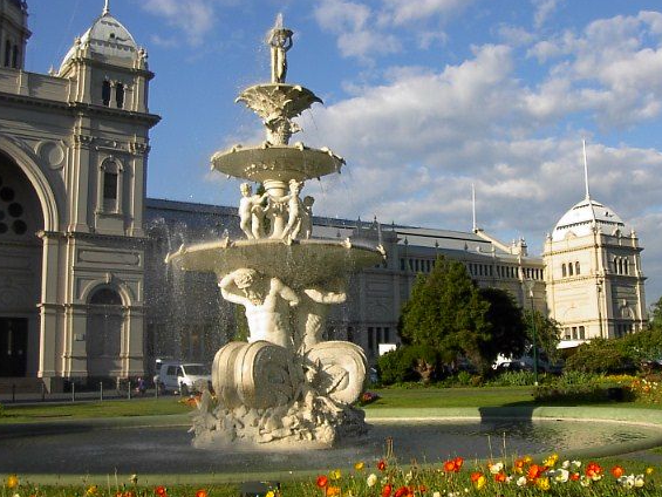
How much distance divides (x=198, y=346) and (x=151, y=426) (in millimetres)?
37518

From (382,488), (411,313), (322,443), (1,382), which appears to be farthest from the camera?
(411,313)

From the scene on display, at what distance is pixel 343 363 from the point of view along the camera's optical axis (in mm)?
11412

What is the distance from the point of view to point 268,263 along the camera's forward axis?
11901 mm

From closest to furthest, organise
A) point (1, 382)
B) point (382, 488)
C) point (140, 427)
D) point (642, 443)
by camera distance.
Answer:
point (382, 488) < point (642, 443) < point (140, 427) < point (1, 382)

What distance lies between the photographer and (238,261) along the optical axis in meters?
12.0

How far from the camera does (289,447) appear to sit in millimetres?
10518

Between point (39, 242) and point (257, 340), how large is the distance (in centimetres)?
3441

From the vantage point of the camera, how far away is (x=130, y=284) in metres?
42.3

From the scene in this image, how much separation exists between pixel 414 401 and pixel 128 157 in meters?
26.2

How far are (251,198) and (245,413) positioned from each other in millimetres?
3625

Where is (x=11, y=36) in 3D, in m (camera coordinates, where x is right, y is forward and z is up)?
(-20.33, 47.74, 13.45)

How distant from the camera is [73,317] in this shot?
131ft

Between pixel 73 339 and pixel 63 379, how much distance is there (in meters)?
2.09

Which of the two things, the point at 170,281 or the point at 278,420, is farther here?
the point at 170,281

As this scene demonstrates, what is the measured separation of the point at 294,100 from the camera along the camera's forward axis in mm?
13374

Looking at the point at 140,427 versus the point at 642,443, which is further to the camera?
the point at 140,427

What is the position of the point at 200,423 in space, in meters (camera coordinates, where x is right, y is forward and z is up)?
(-1.97, 11.42, -2.66)

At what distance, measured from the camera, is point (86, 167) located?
41659 mm

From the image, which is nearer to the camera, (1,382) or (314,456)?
(314,456)

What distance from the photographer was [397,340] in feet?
241

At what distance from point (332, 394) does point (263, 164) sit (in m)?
4.17

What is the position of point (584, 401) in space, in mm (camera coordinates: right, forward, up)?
(6860, 20173, -4144)
